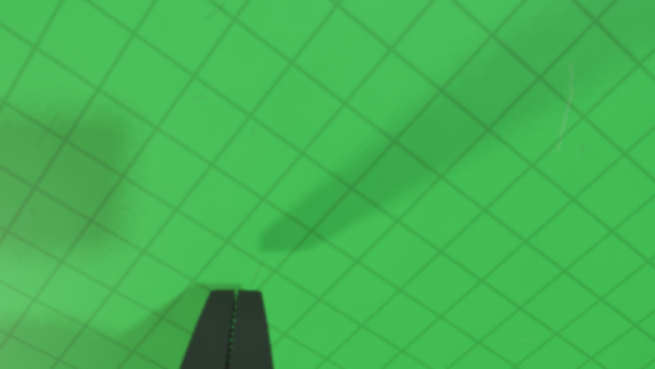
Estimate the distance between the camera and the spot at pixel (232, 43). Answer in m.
0.119 m.
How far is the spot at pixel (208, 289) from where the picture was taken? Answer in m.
I'd say 0.148 m.
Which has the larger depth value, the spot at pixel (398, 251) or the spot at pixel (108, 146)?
That's the spot at pixel (398, 251).
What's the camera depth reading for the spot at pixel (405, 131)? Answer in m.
The camera is 0.133 m from the spot at pixel (405, 131).
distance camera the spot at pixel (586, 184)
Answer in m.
It's 0.146 m away.
